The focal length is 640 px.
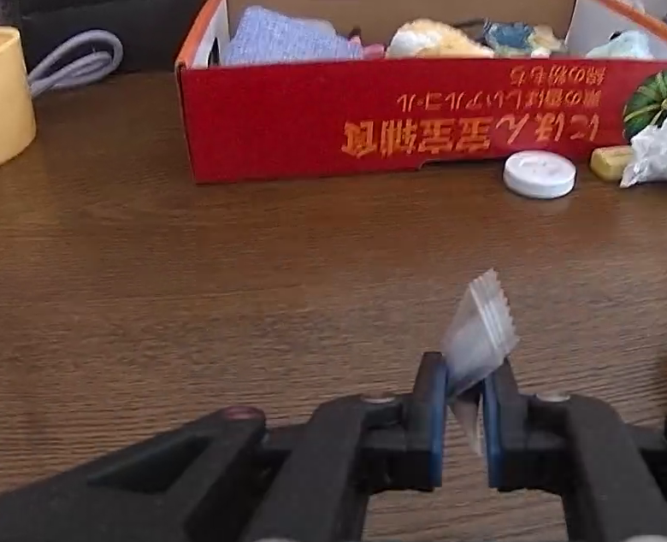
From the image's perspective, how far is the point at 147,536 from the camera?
0.066 metres

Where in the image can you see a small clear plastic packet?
[478,336]

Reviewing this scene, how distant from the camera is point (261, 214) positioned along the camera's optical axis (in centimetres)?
33.5

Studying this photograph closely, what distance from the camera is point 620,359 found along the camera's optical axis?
0.770 ft

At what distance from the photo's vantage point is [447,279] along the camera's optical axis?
284 mm

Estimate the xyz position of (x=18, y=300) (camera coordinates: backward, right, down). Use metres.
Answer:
(-0.282, -0.153, 0.017)

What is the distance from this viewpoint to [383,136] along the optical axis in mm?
350

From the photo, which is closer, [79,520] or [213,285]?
[79,520]

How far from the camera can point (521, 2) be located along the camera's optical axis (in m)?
0.523

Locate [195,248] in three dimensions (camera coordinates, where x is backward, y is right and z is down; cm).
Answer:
(-31.1, -6.9, -1.0)

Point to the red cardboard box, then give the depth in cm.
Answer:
(400,126), 34.7 cm

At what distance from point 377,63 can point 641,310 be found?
0.598 feet

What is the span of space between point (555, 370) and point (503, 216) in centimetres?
11.3

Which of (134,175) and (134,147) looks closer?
(134,175)

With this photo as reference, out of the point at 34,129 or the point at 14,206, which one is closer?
the point at 14,206

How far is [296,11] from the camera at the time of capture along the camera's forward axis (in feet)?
1.683

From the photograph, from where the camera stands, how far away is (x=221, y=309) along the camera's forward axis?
0.273m

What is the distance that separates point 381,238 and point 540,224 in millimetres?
83
